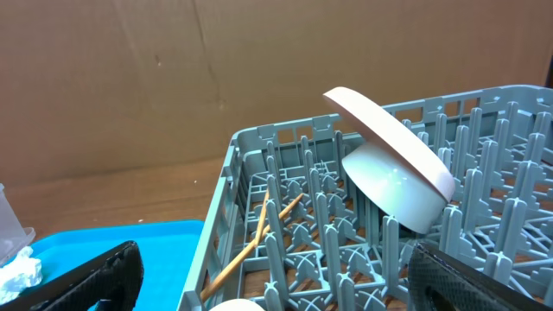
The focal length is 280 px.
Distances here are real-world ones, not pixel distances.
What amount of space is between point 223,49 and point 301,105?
0.191 meters

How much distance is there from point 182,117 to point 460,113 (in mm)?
529

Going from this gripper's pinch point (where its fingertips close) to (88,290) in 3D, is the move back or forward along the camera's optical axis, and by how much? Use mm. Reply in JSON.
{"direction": "back", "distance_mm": 25}

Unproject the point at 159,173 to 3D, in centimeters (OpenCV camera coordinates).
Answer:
(-25.5, 4.2, 62.3)

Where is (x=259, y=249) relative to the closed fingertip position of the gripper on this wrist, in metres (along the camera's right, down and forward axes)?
(-0.017, 0.078, 0.238)

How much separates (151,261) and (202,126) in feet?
1.051

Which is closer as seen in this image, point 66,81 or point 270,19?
point 270,19

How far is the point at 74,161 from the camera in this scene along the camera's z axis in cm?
66.7

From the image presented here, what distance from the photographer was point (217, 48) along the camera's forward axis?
1.783 feet

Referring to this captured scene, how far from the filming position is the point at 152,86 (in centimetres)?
58.0

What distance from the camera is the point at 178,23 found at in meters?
0.525

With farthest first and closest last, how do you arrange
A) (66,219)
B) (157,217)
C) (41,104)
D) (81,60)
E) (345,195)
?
(41,104) → (81,60) → (66,219) → (157,217) → (345,195)

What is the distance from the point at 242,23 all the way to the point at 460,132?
0.405 metres

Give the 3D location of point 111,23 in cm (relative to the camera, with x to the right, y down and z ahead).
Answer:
(-30.8, -24.9, 52.8)

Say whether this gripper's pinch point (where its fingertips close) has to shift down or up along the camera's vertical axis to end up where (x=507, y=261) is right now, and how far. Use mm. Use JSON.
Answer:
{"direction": "down", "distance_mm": 36}

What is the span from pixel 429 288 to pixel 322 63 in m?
0.517

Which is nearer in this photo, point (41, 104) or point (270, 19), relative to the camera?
point (270, 19)

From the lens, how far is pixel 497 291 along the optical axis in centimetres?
6.2

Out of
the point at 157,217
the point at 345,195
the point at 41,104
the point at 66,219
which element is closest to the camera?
the point at 345,195

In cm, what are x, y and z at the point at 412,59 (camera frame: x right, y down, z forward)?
(26.9, -18.5, 54.0)

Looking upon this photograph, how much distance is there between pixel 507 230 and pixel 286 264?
209 millimetres

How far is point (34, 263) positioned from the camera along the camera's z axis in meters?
0.356

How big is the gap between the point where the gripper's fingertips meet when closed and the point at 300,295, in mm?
199

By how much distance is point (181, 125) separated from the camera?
0.616 meters

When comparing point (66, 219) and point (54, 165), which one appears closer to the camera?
point (66, 219)

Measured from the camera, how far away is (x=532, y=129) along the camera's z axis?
0.436 m

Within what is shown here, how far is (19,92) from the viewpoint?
0.595 m
